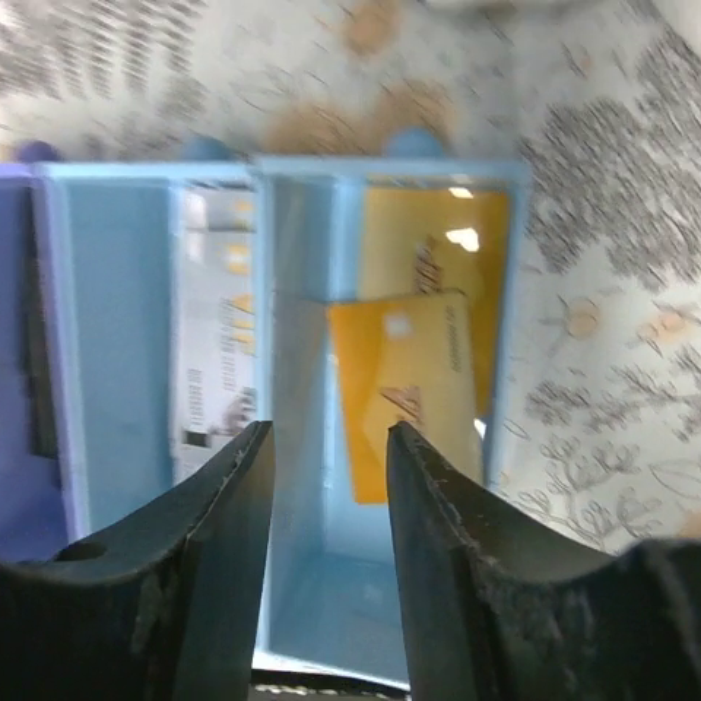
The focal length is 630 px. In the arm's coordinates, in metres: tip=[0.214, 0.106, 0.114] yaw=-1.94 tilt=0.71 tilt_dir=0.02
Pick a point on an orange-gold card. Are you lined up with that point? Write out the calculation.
Orange-gold card: at (400, 336)
Spot straight below the gripper: (418, 345)
Gap right in the picture ≈ -0.007 m
Gap up in the picture ≈ 0.004 m
Picture right, in the arm's axes = (cos(yaw), sin(yaw)) = (cos(-1.94), sin(-1.94)) = (-0.361, -0.933)
Picture up, in the arm's axes = (-sin(yaw), cos(yaw)) = (0.933, -0.361)
Move = gap right × picture right + gap up × picture up = -0.007 × (-0.361, -0.933) + 0.004 × (0.933, -0.361) = (0.006, 0.005) m
Target = tip + move = (0.214, 0.106) + (0.006, 0.005) = (0.220, 0.111) m
Length of the move = √(0.006² + 0.005²) = 0.008 m
Lined up (within 0.02 m)? 0.008 < 0.02, so yes
